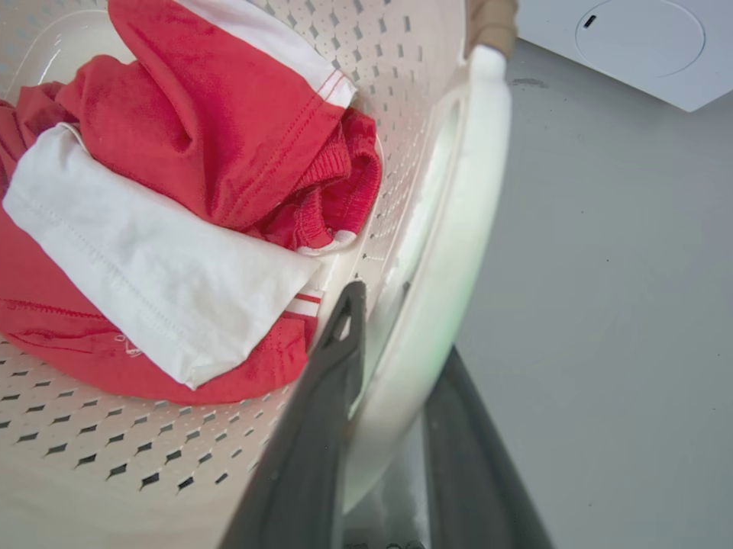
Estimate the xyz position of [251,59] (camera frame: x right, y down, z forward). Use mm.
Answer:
(-62, -116, 201)

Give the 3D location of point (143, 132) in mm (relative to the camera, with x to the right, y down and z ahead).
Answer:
(-114, -73, 192)

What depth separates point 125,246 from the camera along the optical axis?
0.607 ft

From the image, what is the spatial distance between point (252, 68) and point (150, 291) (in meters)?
0.128

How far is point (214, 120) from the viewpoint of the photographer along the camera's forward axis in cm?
19.5

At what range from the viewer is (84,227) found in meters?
0.183

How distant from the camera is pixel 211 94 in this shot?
19.8 centimetres

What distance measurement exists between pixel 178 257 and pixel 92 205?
50mm

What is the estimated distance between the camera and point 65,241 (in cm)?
18.4

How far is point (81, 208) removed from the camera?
183 millimetres

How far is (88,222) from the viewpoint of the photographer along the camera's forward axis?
183mm

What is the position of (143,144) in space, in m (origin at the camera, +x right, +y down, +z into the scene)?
(-0.114, -0.066, 0.191)

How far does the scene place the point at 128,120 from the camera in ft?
0.617

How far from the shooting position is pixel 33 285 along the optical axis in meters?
0.189
